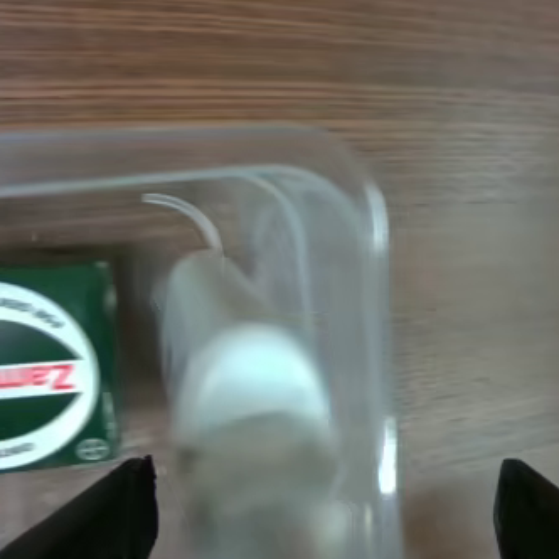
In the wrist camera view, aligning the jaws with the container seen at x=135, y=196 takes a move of 64 mm to the left and 21 mm up.
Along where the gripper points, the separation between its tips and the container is 105 mm.
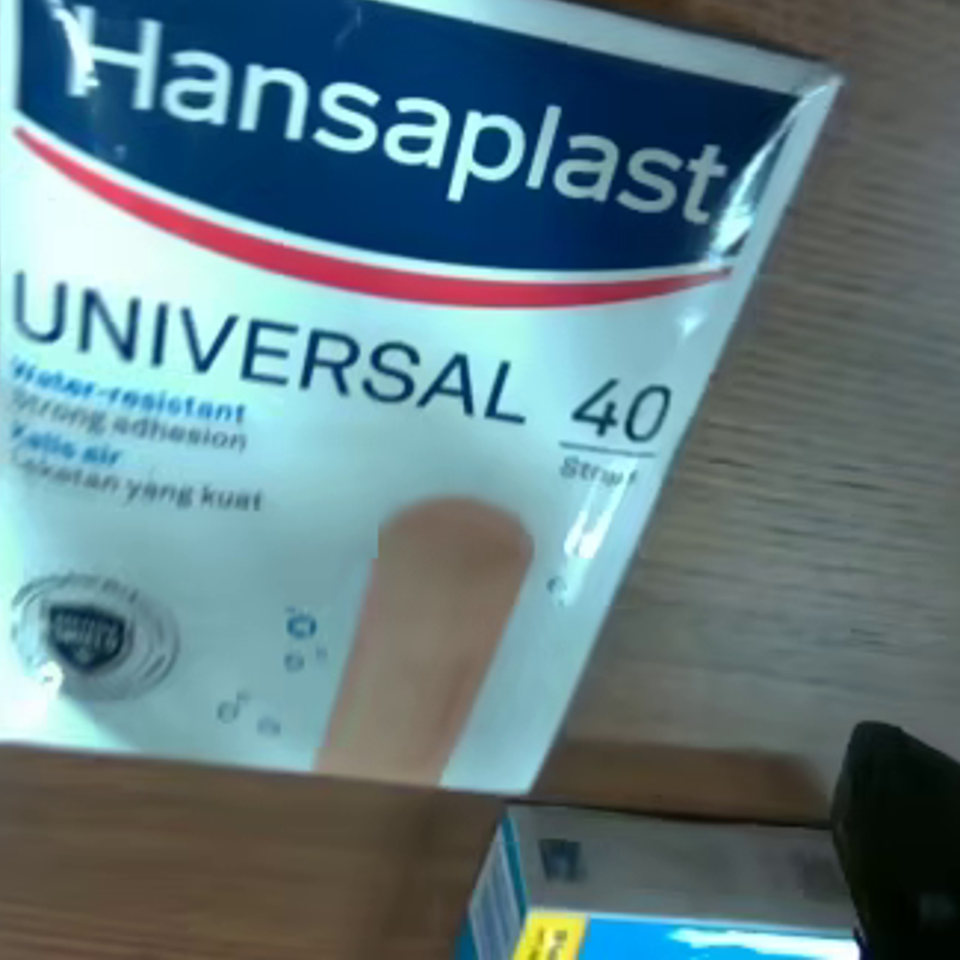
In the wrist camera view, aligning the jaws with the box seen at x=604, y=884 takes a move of 46 mm to the right and 94 mm down.
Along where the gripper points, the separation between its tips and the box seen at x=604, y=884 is 61 mm.
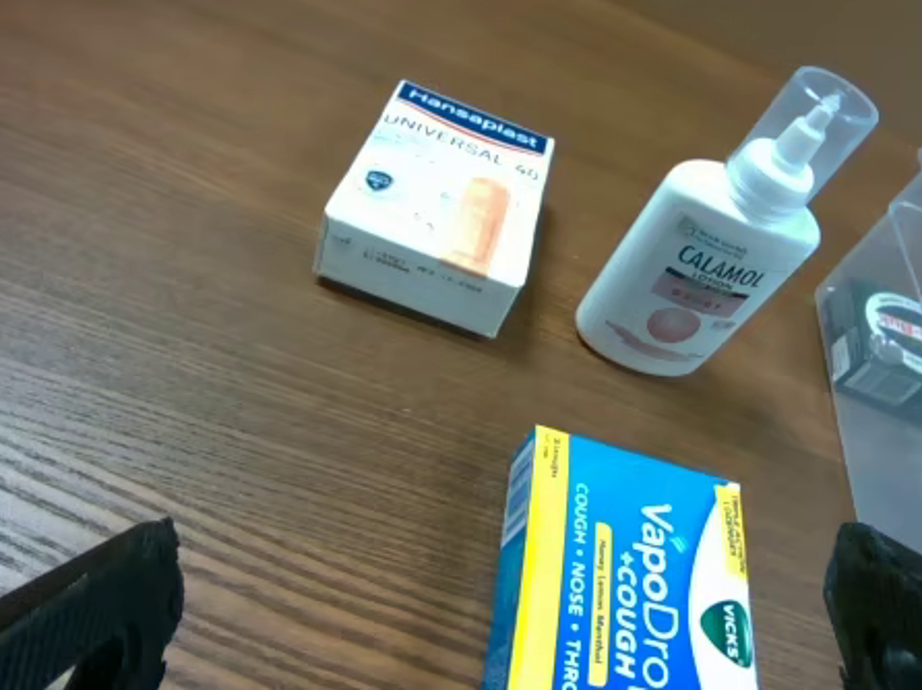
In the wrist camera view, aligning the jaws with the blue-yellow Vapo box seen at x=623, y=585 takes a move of 36 mm to the right and 89 mm down.
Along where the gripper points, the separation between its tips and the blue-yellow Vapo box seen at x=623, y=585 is 76 mm.
